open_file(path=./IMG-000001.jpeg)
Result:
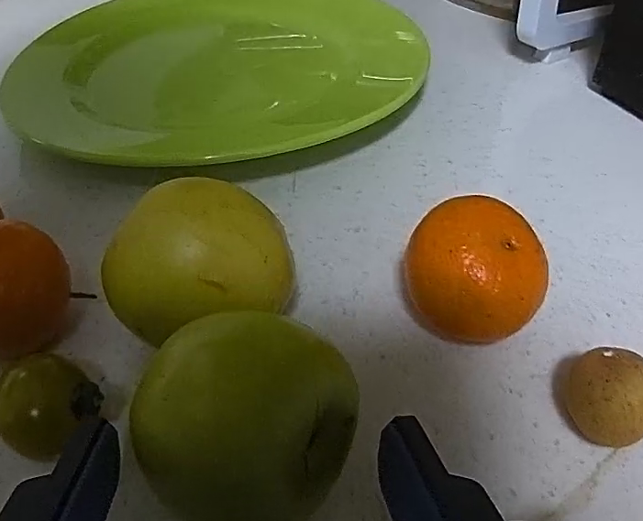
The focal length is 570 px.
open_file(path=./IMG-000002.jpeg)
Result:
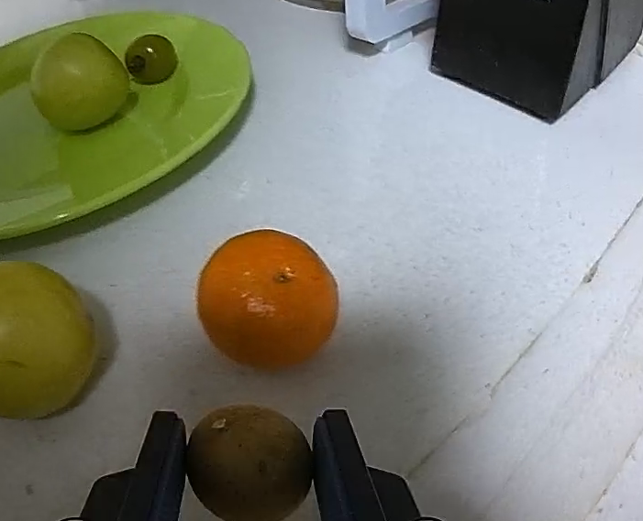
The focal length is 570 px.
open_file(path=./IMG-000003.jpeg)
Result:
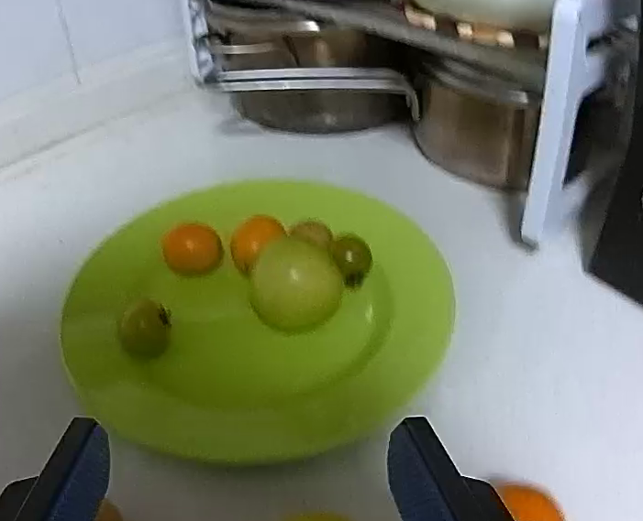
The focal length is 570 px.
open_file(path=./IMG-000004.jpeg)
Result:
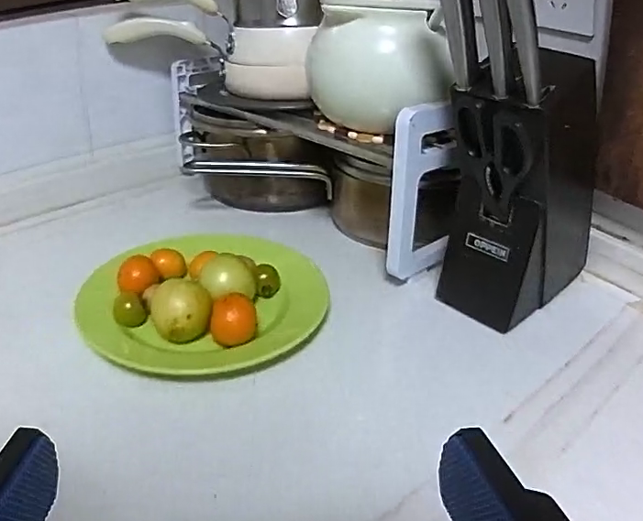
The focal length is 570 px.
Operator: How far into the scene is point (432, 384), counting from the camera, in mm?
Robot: 412 millimetres
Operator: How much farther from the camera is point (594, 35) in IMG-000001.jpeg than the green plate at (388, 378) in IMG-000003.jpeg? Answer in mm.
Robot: 64 millimetres
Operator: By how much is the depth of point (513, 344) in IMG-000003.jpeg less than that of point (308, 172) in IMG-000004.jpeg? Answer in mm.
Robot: 312 millimetres
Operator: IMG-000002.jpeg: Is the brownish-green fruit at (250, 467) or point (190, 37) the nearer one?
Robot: The brownish-green fruit at (250, 467)
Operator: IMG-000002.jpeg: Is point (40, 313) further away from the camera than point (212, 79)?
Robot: No
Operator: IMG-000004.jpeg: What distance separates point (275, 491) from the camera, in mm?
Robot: 319 millimetres
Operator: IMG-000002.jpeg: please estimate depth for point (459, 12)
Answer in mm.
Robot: 274 millimetres
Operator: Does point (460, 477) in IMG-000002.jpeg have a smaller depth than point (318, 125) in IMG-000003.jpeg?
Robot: Yes
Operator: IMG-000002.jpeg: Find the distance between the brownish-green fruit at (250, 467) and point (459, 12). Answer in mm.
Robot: 256 millimetres
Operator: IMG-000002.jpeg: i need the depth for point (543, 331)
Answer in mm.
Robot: 184 millimetres
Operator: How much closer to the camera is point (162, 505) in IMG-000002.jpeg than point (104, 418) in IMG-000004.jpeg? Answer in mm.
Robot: 276 millimetres
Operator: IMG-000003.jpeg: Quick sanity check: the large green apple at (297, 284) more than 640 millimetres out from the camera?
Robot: No
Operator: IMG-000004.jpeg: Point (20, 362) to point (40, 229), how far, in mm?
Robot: 268 millimetres
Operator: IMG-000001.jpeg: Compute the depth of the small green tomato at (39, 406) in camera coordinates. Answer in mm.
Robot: 120 millimetres
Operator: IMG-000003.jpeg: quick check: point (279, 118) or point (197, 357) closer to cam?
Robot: Point (197, 357)
